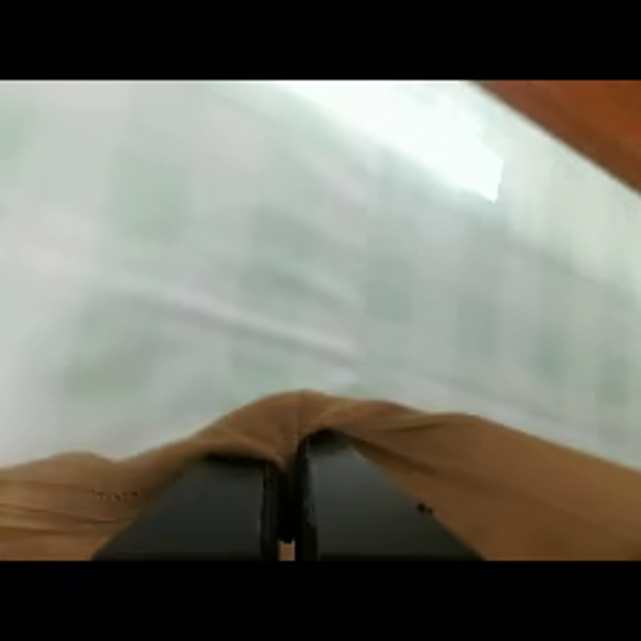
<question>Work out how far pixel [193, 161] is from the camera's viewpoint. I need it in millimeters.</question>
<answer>357 millimeters</answer>
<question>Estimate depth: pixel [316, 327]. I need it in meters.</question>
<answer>0.382 meters</answer>
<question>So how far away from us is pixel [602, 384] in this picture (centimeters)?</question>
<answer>51.0 centimeters</answer>
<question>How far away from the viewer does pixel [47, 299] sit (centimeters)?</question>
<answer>30.9 centimeters</answer>
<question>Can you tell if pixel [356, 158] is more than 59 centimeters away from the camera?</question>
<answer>No</answer>
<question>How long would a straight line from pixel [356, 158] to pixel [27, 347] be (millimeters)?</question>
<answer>222 millimeters</answer>
